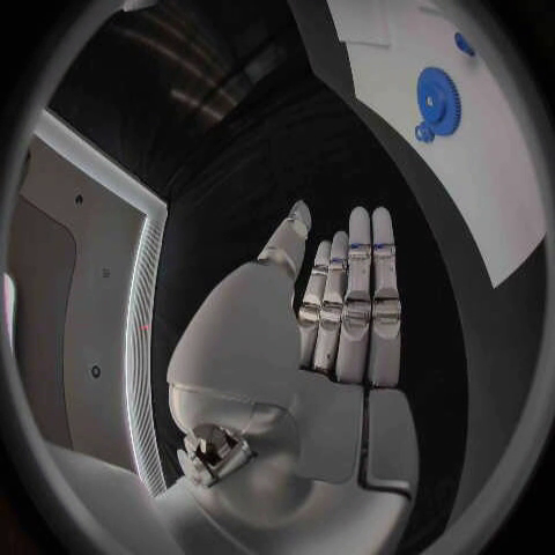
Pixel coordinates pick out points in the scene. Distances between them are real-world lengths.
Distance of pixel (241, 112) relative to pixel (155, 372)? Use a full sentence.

The estimated distance from pixel (241, 112) to pixel (155, 372) is 1.756 metres.

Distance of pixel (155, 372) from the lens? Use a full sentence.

The distance from the camera to pixel (155, 372) is 0.925 metres.

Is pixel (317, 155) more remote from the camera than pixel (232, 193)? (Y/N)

N.

